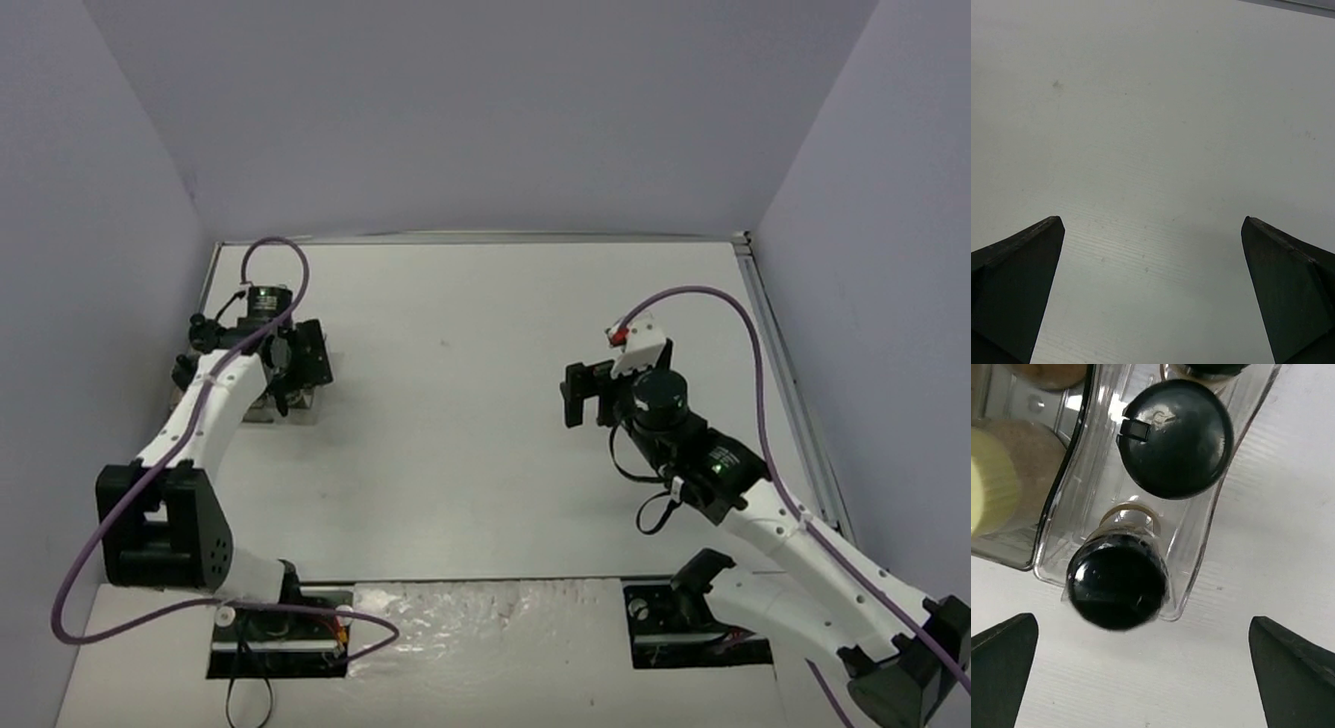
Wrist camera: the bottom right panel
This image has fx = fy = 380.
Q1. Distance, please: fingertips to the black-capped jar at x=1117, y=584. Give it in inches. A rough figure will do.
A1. 1 inch

